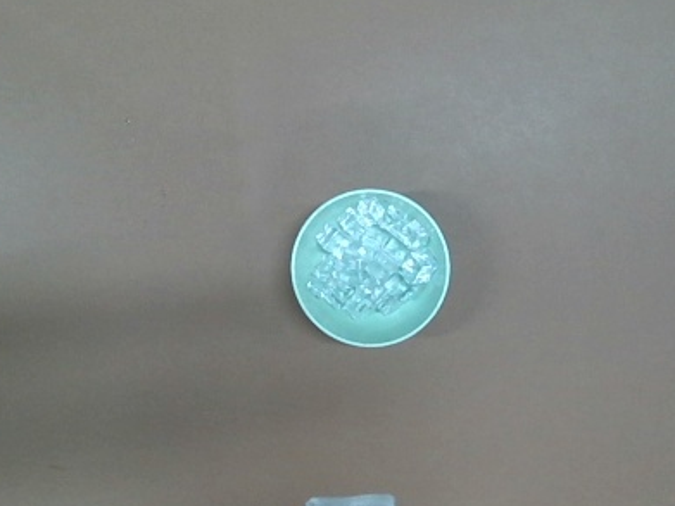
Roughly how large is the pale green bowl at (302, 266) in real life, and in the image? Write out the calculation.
Actual size: about 13.7 cm
Opposite edges: (290, 268), (451, 268)
Apparent size = 451 - 290 = 161 px
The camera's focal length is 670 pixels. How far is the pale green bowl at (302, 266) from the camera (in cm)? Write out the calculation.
Distance from the camera = focal length * actual size / apparent size = 670 * 13.7 / 161 = 57.0 cm
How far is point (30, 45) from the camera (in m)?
0.585
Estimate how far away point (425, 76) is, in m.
0.587
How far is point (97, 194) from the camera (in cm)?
60.8
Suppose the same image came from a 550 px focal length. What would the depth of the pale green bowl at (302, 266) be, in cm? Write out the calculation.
Distance from the camera = focal length * actual size / apparent size = 550 * 13.7 / 161 = 46.8 cm
